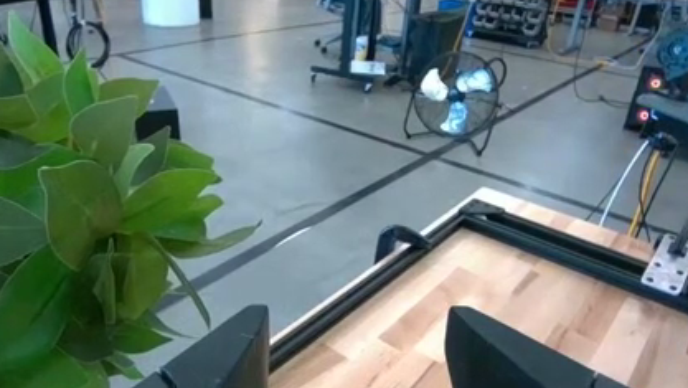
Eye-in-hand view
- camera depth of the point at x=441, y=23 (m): 3.57
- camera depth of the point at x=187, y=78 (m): 3.96
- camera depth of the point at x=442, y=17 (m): 3.57
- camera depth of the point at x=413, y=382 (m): 0.57
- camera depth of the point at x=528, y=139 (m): 3.28
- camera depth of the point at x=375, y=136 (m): 3.22
